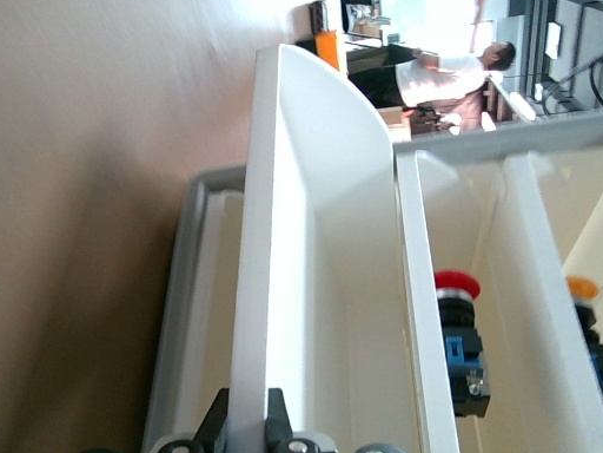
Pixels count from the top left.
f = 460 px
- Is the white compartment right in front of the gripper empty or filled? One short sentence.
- It is empty.
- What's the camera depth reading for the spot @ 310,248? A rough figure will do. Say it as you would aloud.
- two hundred eighty-eight millimetres
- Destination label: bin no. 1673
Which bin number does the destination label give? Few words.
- Bin no. 1673
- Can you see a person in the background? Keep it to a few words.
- Yes, in a white shirt.
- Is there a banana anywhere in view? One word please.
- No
